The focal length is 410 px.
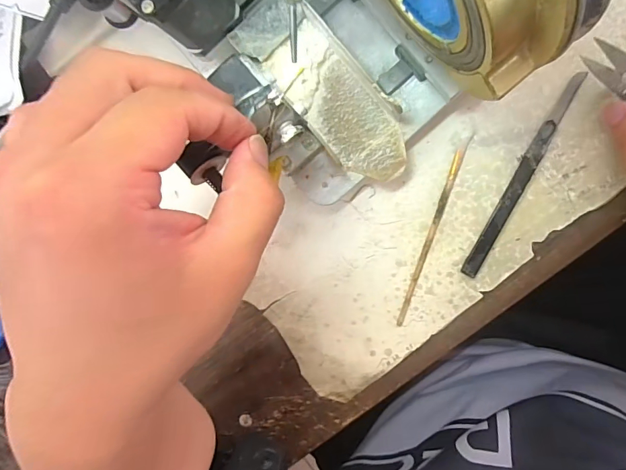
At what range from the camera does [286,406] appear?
33.8 centimetres

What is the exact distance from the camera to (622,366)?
12.76 inches

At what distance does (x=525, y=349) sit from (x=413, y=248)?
168mm

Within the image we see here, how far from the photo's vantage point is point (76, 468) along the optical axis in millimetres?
170

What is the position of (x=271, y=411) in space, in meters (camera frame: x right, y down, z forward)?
(-0.030, 0.139, 0.340)

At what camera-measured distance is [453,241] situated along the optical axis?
0.300 meters

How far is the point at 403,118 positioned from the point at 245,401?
25.1 centimetres

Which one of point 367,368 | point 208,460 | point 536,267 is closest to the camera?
point 208,460

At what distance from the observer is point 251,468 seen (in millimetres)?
246

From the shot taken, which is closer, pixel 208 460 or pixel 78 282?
pixel 78 282

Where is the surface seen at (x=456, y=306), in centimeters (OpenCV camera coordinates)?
(11.1, 5.4, 30.3)

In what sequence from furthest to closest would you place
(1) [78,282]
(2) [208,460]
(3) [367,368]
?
1. (3) [367,368]
2. (2) [208,460]
3. (1) [78,282]

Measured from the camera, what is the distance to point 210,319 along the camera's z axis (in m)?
0.156

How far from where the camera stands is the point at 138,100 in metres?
0.141

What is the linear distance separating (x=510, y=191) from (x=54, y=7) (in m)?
0.335

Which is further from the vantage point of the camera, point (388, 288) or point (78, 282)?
point (388, 288)

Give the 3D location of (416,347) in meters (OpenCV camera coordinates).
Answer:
(0.082, 0.086, 0.312)

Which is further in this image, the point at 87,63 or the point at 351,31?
the point at 351,31

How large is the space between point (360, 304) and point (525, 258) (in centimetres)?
13.0

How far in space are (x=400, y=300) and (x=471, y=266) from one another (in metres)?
0.059

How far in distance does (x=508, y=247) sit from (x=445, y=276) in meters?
0.052

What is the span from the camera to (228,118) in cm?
16.0

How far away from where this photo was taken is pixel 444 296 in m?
0.304
